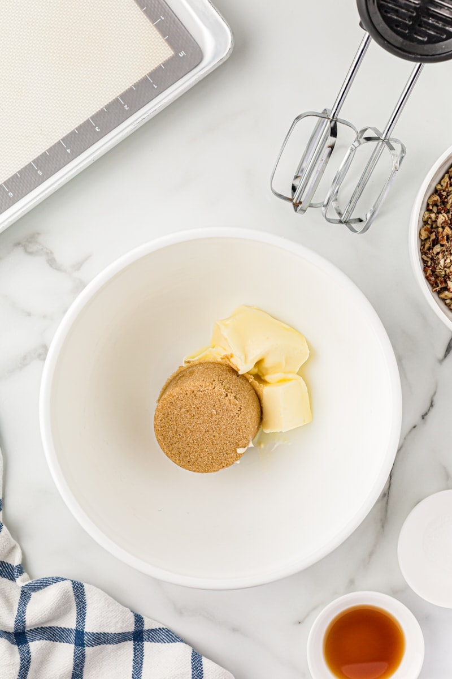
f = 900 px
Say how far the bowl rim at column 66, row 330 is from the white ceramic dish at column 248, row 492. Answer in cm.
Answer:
17.9
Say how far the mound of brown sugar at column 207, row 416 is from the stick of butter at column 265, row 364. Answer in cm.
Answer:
5.6
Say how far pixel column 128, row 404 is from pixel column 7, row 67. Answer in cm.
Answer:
25.7
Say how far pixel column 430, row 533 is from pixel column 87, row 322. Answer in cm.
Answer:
29.7
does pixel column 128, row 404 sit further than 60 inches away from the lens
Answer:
No.
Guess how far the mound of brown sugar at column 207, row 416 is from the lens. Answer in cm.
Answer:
63.0
